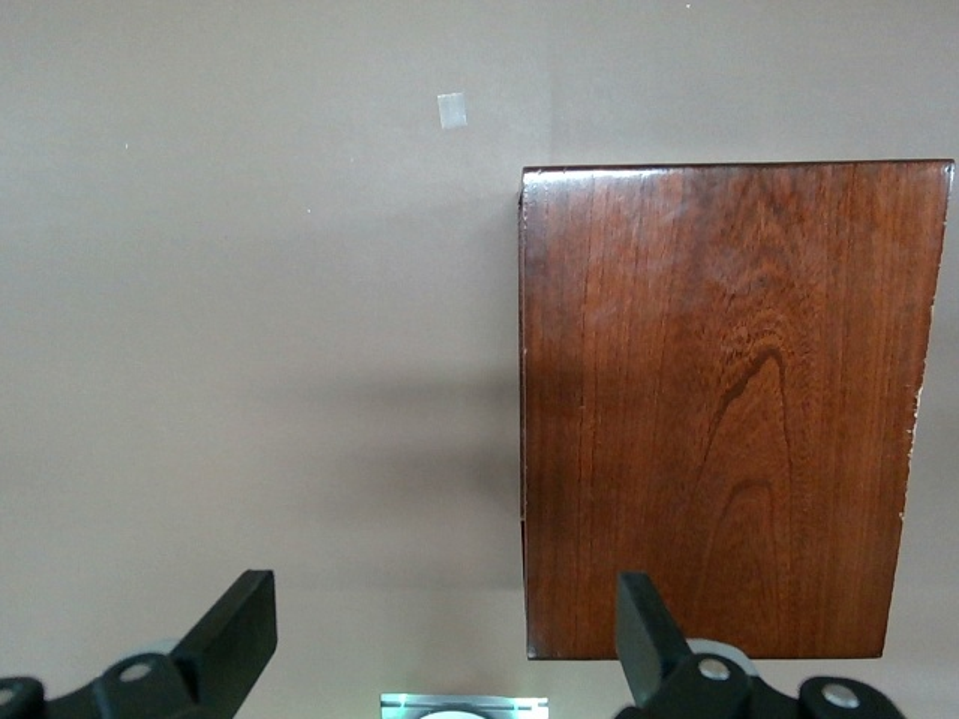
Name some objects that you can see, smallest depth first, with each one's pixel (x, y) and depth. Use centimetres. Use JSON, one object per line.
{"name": "brown wooden box", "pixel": [722, 364], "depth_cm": 37.1}
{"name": "white tape piece", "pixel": [451, 105], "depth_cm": 54.0}

